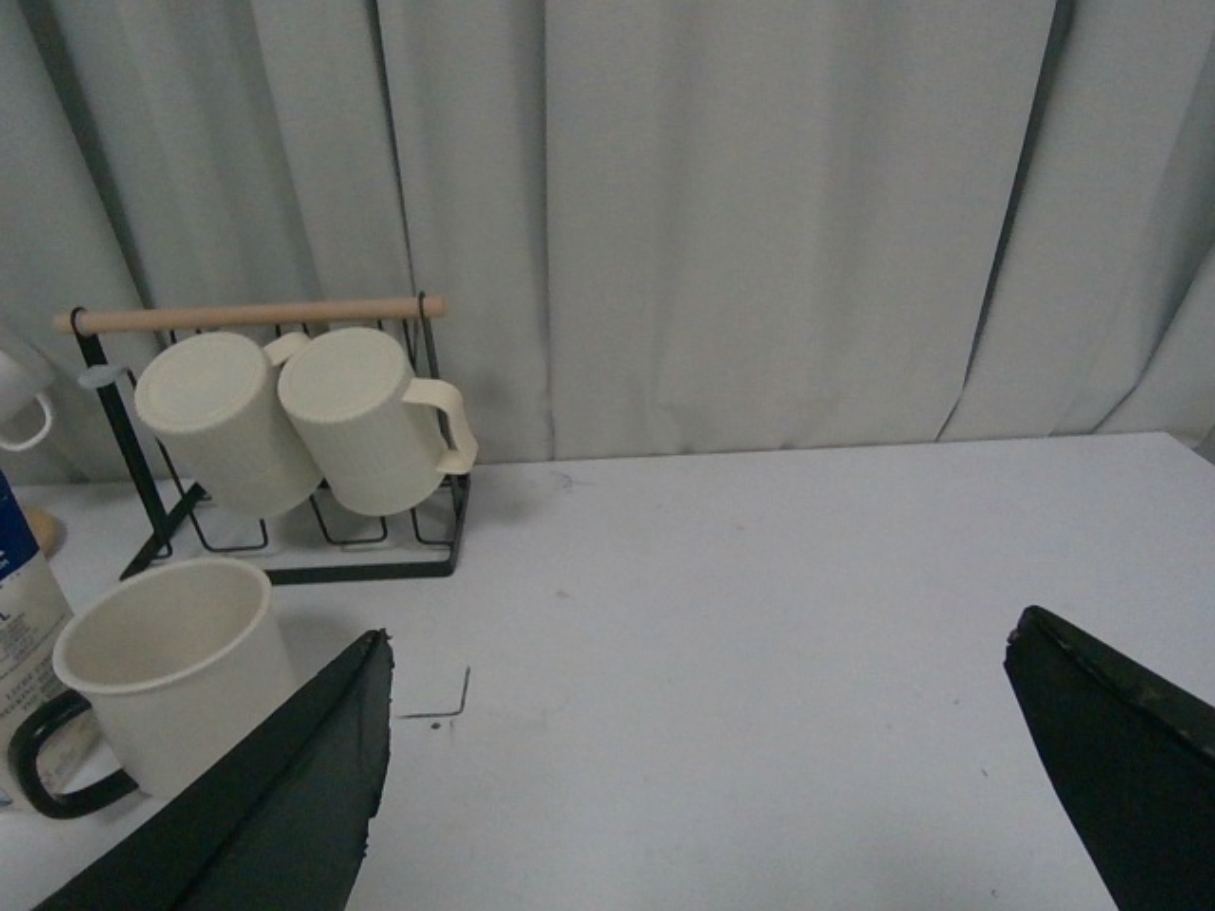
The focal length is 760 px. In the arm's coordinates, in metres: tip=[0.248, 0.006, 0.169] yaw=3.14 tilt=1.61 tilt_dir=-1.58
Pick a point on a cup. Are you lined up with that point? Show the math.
Cup: at (355, 403)
Spot straight below the gripper: below the image
Error right in the image ≈ -0.151 m
Error up in the image ≈ 0.311 m
Image right, in the arm's axes = (cos(yaw), sin(yaw)) = (cos(3.14), sin(3.14)) = (-1.000, 0.002)
Image up, in the arm's axes = (-sin(yaw), cos(yaw)) = (-0.002, -1.000)
Move = error right × image right + error up × image up = -0.151 × (-1.000, 0.002) + 0.311 × (-0.002, -1.000) = (0.150, -0.311) m
Target = tip + move = (0.248, 0.006) + (0.150, -0.311) = (0.398, -0.305) m
Distance to move = √(0.150² + (-0.311)²) = 0.345 m
Lined up (within 0.02 m)? 0.345 ≥ 0.02, so no
